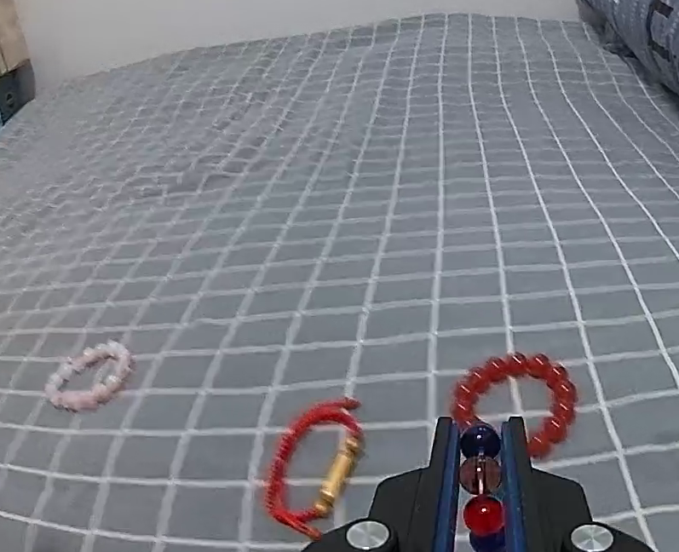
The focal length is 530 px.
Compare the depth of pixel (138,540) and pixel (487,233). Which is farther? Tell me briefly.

I think pixel (487,233).

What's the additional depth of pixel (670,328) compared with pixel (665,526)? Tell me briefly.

Approximately 10.1 centimeters.

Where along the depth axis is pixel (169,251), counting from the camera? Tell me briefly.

It's 51.8 centimeters away.

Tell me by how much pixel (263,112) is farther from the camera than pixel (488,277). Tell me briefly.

It's 45.5 centimeters farther away.

